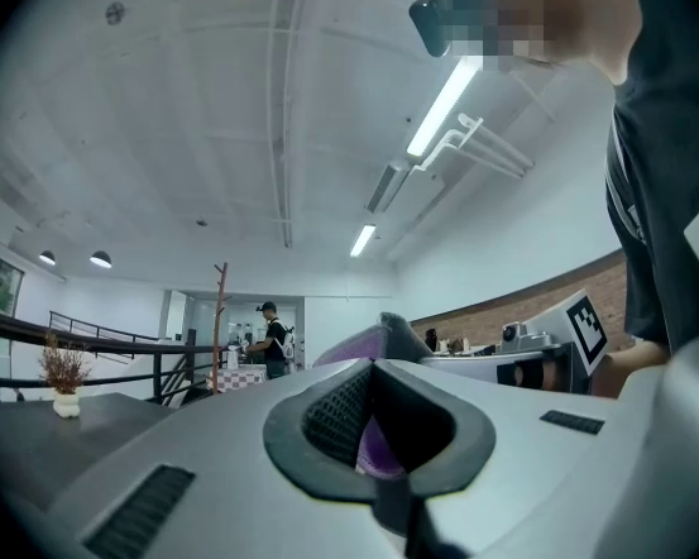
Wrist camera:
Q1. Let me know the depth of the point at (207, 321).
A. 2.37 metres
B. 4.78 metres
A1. B

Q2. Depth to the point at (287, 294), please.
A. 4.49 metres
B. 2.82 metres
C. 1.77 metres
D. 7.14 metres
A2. A

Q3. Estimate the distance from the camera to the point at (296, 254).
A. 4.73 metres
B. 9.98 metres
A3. A

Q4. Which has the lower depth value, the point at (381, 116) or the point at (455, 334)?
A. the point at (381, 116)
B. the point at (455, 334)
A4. A

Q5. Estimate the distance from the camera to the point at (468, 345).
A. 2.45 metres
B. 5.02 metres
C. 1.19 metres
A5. A

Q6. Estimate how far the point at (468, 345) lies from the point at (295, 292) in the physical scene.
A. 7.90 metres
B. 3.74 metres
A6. B

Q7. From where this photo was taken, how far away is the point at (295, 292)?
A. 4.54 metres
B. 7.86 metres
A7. A

